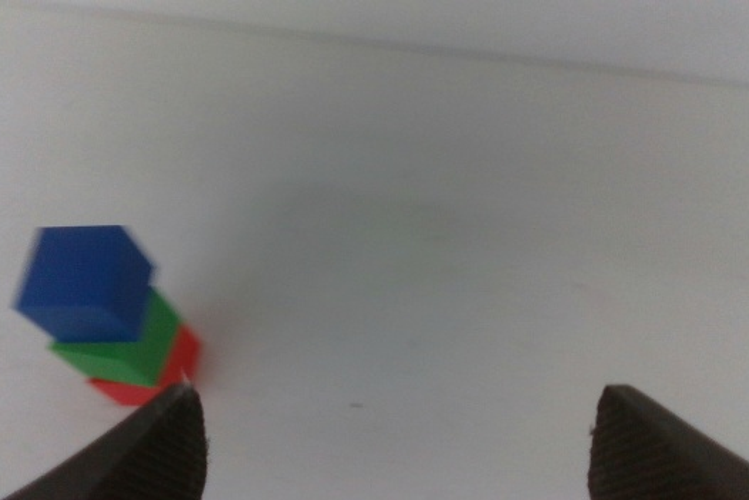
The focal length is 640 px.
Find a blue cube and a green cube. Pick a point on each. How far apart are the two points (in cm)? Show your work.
Blue cube: at (84, 294), depth ≈ 34.2 cm
Green cube: at (126, 362), depth ≈ 38.0 cm
Difference in the image plane ≈ 4.3 cm
Depth difference = 38.0 - 34.2 = 3.8 cm
Distance = sqrt(difference in the image plane^2 + depth difference^2) = sqrt(4.3^2 + 3.8^2) = 5.7 cm
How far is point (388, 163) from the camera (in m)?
0.547
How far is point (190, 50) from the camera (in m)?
0.637
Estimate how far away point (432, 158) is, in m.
0.544
